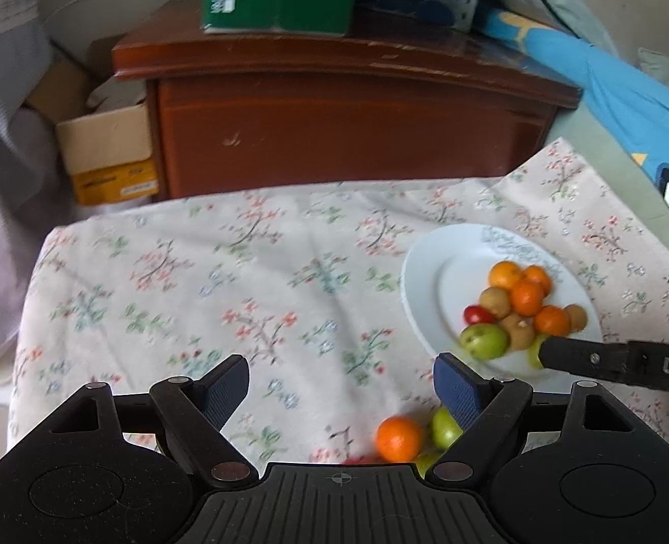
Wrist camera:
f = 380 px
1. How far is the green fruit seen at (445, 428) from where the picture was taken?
I'd say 8.5in.
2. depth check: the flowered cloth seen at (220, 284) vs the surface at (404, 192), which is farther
The surface at (404, 192) is deeper.
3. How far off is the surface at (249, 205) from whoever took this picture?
Estimated at 14.1in.
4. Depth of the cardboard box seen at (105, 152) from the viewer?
Its depth is about 15.4in.
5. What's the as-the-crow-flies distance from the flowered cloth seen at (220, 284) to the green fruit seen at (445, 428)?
Estimated: 7.9in.
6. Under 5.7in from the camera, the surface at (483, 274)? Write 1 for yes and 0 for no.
0
